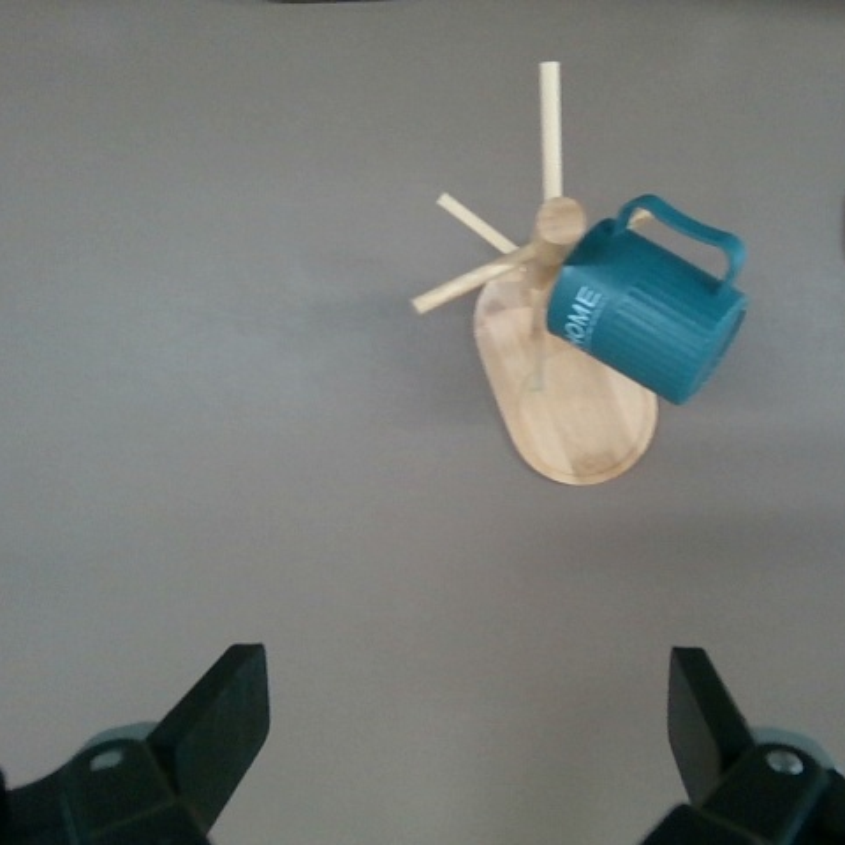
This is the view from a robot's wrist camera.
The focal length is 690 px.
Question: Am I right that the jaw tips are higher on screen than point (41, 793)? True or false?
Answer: True.

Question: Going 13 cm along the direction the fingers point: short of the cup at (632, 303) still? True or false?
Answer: true

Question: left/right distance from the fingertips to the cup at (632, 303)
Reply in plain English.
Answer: In the left-right direction, the cup at (632, 303) is displaced from the claw by 79 mm to the right.

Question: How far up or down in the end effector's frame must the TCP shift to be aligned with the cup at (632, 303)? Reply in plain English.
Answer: The up/down move of the end effector in its own frame that lines it up with the cup at (632, 303) is 114 mm up.

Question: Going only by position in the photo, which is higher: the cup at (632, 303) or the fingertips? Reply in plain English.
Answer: The cup at (632, 303) is higher in the photo.

